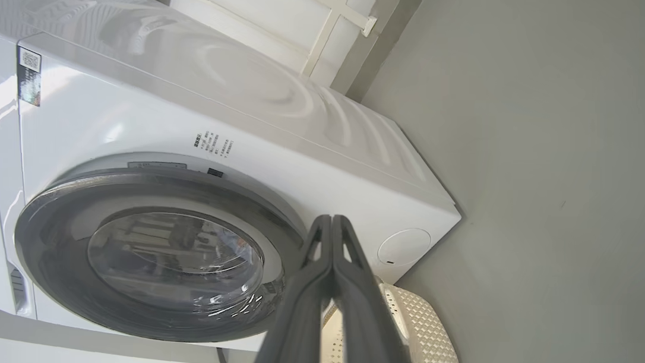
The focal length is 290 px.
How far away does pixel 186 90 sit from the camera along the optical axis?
0.368 metres

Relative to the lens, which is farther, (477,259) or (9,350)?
(9,350)

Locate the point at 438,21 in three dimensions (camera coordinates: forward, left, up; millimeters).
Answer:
(792, -322, 446)

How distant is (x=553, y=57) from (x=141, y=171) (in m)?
0.640

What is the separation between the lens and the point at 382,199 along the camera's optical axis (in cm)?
45.9

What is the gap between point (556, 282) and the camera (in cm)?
37.3

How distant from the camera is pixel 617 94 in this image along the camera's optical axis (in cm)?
36.7

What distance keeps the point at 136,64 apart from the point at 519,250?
0.588 m

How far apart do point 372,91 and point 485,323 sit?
31.16 inches

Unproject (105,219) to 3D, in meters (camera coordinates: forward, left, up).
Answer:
(0.398, 0.303, -0.053)

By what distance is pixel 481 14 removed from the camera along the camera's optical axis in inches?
25.66

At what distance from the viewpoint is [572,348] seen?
13.19 inches

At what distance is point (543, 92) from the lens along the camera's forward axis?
464 millimetres

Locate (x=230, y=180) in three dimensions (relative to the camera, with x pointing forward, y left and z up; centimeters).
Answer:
(39.9, 12.6, 0.2)

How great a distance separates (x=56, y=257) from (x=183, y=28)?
1.411 ft

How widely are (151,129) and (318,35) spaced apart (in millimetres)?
825

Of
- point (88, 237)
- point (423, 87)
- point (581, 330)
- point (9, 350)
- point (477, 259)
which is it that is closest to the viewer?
point (581, 330)

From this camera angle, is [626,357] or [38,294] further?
[38,294]

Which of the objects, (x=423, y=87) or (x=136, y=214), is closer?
(x=136, y=214)

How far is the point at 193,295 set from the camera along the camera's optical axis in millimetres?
592

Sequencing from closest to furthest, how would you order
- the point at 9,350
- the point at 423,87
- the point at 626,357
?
the point at 626,357 < the point at 423,87 < the point at 9,350

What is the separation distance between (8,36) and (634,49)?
74.4 centimetres

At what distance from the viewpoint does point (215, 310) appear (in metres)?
0.589
